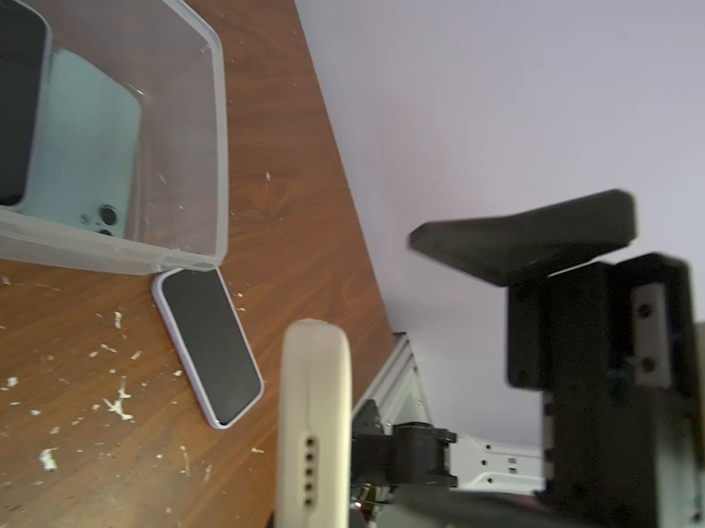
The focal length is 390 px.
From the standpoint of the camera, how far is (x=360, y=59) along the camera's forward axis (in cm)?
68.5

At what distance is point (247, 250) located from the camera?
1.491ft

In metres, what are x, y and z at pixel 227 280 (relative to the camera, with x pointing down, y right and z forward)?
(0.019, -0.138, 0.413)

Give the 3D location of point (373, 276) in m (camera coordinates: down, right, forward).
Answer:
(0.026, 0.035, 0.749)

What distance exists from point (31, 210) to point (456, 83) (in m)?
0.586

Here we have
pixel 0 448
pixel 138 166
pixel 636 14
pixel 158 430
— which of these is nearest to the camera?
pixel 0 448

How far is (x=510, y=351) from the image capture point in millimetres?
210

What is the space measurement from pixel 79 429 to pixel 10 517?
6.0 centimetres

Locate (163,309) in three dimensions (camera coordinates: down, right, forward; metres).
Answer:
(0.039, -0.170, 0.329)

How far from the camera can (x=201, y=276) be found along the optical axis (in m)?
0.371

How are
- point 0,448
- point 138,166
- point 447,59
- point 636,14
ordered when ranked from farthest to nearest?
point 447,59, point 636,14, point 138,166, point 0,448

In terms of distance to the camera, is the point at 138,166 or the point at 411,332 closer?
the point at 138,166

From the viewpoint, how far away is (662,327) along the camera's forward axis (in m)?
0.167

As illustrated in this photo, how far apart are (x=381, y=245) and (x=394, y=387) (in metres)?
0.242

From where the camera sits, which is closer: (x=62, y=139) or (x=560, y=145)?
(x=62, y=139)

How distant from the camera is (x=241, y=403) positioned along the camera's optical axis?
382 mm

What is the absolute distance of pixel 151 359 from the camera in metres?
0.317

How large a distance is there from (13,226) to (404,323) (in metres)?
0.663

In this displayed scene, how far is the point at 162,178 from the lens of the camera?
13.67 inches

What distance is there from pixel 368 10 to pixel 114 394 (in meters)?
0.647

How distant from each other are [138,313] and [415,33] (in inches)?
22.41

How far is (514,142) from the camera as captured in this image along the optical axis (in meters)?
0.629

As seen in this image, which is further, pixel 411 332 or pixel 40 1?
pixel 411 332
